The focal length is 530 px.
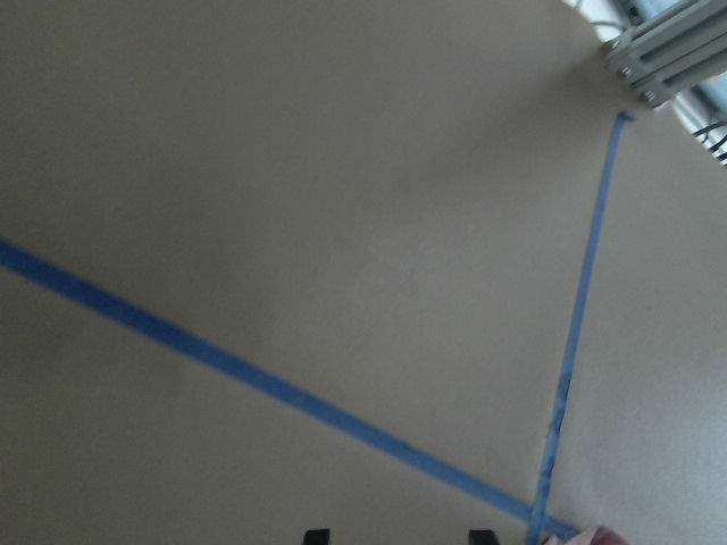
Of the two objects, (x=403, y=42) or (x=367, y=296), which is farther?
(x=403, y=42)

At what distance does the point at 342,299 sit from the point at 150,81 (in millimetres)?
143

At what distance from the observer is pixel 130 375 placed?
22.3 centimetres

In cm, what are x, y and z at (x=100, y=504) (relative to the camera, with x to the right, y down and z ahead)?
(-10.4, 9.1, 20.8)

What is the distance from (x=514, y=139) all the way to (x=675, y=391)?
0.229m

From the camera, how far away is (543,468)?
322mm

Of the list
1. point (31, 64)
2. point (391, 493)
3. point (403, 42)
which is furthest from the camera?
point (403, 42)

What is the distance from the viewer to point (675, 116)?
495 millimetres

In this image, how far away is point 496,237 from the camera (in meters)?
0.345

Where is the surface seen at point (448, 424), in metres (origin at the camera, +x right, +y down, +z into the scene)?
(0.047, 0.083, 0.295)

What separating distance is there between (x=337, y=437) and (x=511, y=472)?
11.6 cm

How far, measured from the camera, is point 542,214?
372 millimetres

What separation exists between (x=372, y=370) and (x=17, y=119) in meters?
0.199

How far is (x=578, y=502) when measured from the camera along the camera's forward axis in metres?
0.331

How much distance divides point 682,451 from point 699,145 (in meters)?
0.295

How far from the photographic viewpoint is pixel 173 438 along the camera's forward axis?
22.6 centimetres

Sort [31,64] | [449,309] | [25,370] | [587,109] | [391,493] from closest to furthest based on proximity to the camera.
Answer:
[25,370] < [31,64] < [391,493] < [449,309] < [587,109]

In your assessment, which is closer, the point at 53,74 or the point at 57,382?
the point at 57,382

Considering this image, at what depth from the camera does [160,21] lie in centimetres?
26.5

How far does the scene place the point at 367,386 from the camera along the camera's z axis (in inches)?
10.84

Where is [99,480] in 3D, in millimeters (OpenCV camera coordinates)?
(-105, 82, 210)

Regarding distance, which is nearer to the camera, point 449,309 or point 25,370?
point 25,370
